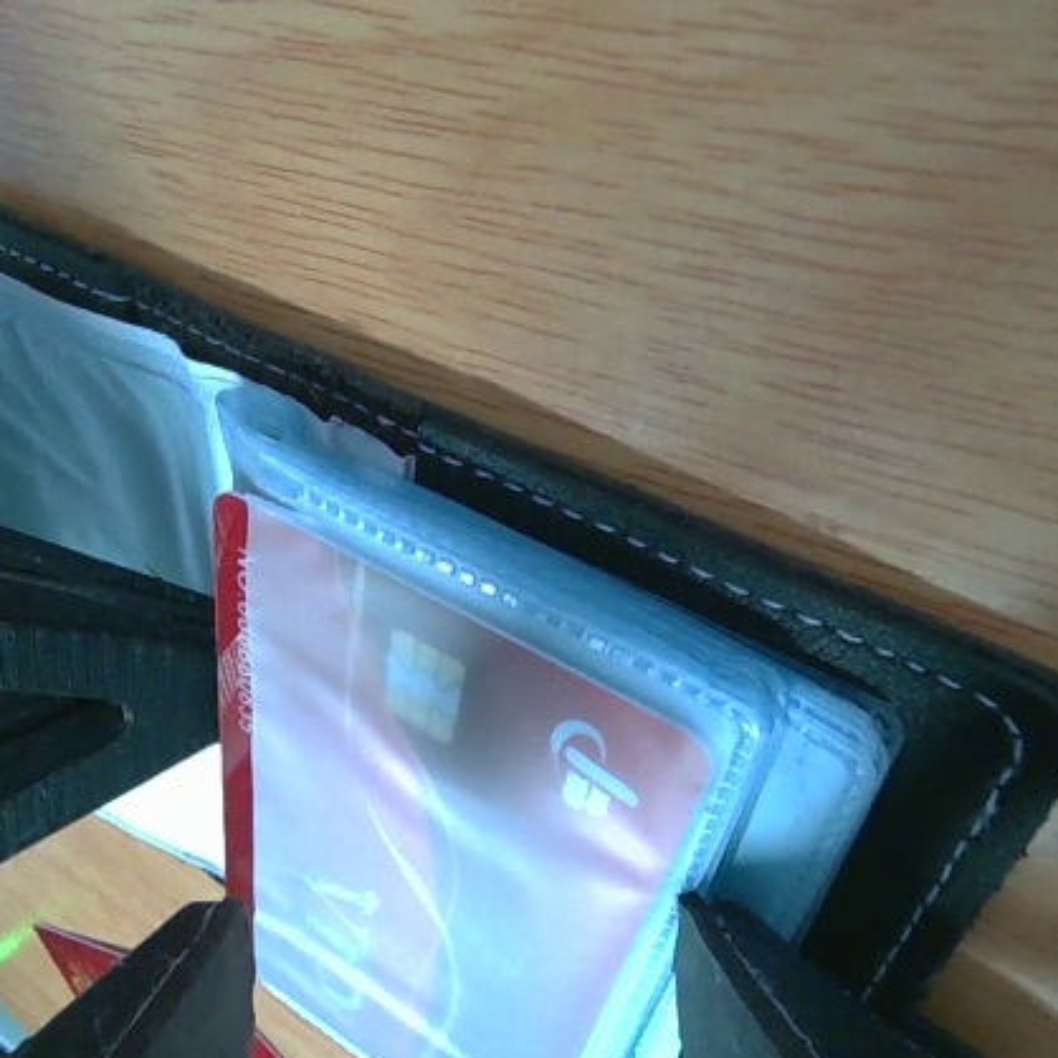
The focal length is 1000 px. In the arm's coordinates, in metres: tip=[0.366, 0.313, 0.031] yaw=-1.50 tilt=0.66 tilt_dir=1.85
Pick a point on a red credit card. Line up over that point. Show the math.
Red credit card: pixel (461, 821)
Spot straight below the gripper: (521, 891)
Offset right in the image ≈ -0.008 m
Offset up in the image ≈ 0.007 m
Image right, in the arm's axes = (cos(yaw), sin(yaw)) = (cos(-1.50), sin(-1.50)) = (0.071, -0.997)
Image up, in the arm's axes = (-sin(yaw), cos(yaw)) = (0.997, 0.071)
Move = offset right * image right + offset up * image up = -0.008 * (0.071, -0.997) + 0.007 * (0.997, 0.071) = (0.006, 0.008) m
Target = tip + move = (0.366, 0.313) + (0.006, 0.008) = (0.372, 0.321) m
Length of the move = sqrt(0.006^2 + 0.008^2) = 0.010 m
Lined up already (within 0.02 m)? 0.010 < 0.02, so yes
